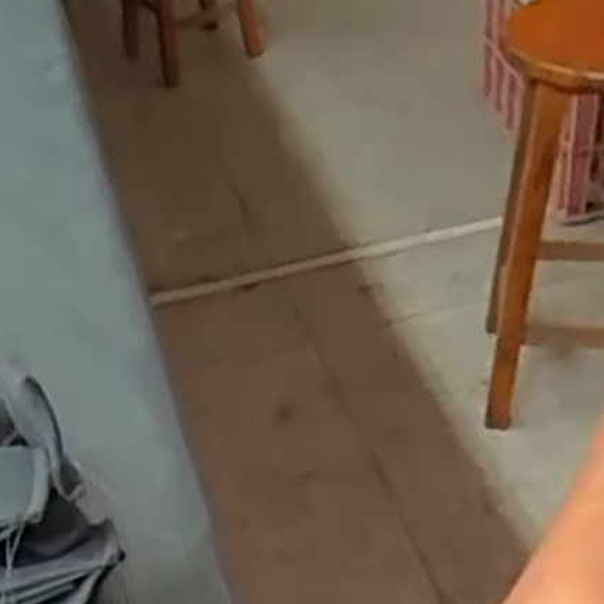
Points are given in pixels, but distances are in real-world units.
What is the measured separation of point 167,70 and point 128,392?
2038mm

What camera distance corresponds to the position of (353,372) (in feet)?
5.93

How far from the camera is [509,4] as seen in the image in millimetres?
2202

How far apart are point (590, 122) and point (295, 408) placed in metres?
0.77

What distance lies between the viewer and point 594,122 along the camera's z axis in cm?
198.2

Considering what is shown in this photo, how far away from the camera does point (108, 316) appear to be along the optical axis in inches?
25.51

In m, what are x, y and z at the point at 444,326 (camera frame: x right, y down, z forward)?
(0.248, 0.044, 1.901)

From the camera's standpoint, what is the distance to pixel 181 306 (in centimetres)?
194.1

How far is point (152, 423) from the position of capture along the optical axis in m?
0.56

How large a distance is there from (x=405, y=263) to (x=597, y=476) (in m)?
1.70

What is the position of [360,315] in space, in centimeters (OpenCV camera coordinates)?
(10.2, 2.5, 191.8)

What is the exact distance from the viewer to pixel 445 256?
2.01m

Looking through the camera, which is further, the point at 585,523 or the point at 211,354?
the point at 211,354

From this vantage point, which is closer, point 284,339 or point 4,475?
point 4,475

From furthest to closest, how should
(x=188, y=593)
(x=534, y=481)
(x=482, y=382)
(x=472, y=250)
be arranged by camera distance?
(x=472, y=250) > (x=482, y=382) > (x=534, y=481) > (x=188, y=593)

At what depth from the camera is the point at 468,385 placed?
5.846 feet

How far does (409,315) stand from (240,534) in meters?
0.58

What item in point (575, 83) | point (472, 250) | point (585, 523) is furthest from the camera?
point (472, 250)

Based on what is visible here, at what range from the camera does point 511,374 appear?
1.68 meters

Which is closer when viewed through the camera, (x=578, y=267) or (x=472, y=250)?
(x=578, y=267)

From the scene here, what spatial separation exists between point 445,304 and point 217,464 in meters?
0.56

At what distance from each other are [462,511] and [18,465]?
1272mm

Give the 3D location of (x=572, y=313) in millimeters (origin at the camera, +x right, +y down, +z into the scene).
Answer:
(452, 21, 1844)
